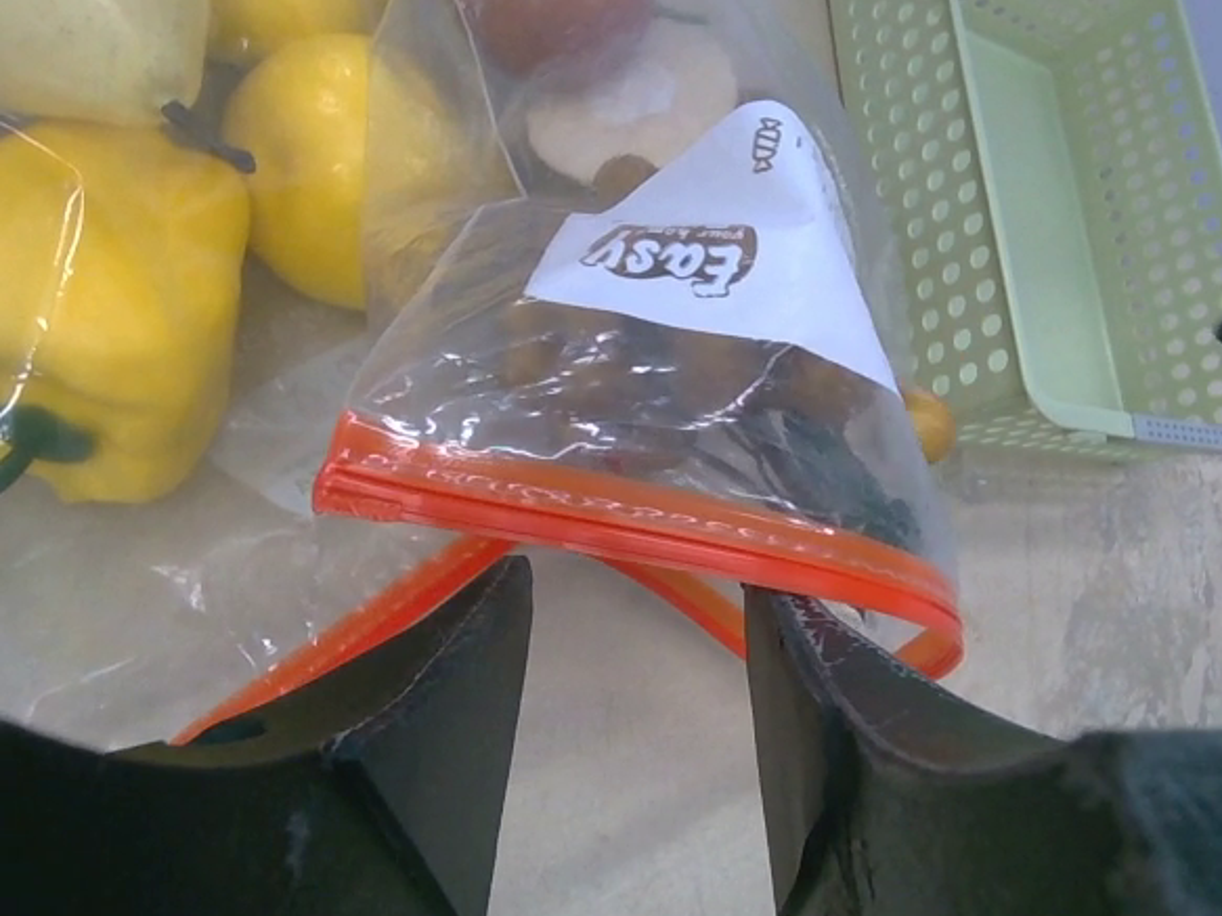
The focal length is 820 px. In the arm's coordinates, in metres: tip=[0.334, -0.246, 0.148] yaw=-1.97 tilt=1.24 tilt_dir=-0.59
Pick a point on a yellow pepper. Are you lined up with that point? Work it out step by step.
Yellow pepper: pixel (122, 223)
Going straight down, the gripper lands at: (636, 571)
Offset right in the picture ≈ -0.098 m
Offset up in the picture ≈ 0.077 m
Picture right, in the arm's axes = (cos(yaw), sin(yaw)) = (cos(-1.97), sin(-1.97)) = (-0.389, -0.921)
Picture up, in the arm's axes = (-sin(yaw), cos(yaw)) = (0.921, -0.389)
Move = offset right · picture right + offset up · picture up = -0.098 · (-0.389, -0.921) + 0.077 · (0.921, -0.389) = (0.109, 0.060) m
Target = tip + move = (0.334, -0.246) + (0.109, 0.060) = (0.443, -0.186) m
Distance to move = √(0.109² + 0.060²) = 0.124 m
Lined up (within 0.02 m)? 0.124 ≥ 0.02, so no
